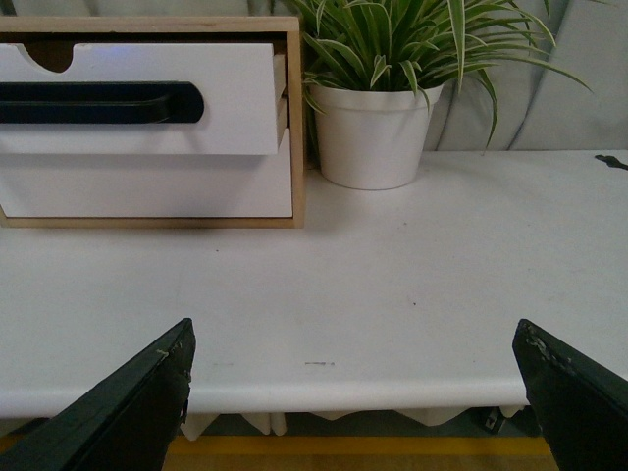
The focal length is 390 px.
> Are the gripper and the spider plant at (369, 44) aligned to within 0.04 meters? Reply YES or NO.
NO.
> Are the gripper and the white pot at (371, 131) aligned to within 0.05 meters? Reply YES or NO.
NO.
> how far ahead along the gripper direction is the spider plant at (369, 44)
Around 44.0 centimeters.
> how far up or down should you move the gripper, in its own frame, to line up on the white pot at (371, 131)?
Down by 5.7 centimeters.
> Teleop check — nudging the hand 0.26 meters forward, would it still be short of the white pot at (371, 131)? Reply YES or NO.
YES.
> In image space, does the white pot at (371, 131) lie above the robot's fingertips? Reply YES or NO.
YES.
